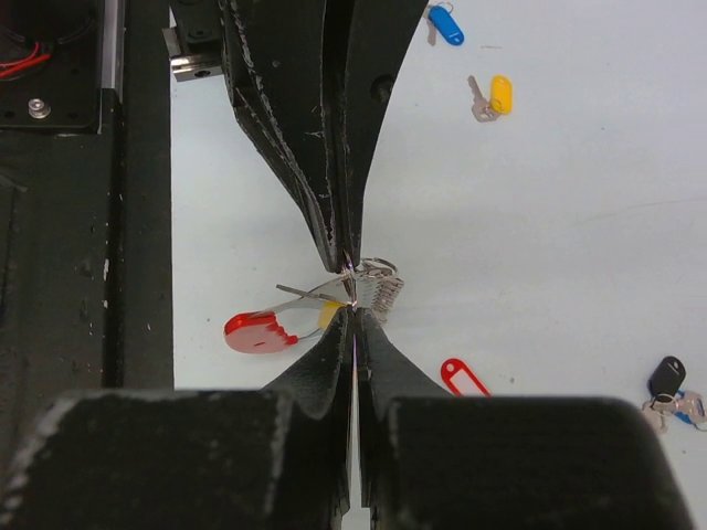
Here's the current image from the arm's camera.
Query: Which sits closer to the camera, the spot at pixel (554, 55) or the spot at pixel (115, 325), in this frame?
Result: The spot at pixel (115, 325) is in front.
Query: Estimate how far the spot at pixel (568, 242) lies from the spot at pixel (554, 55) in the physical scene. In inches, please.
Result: Somewhere around 8.7 inches.
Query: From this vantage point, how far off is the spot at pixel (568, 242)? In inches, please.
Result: Estimated at 15.4 inches.
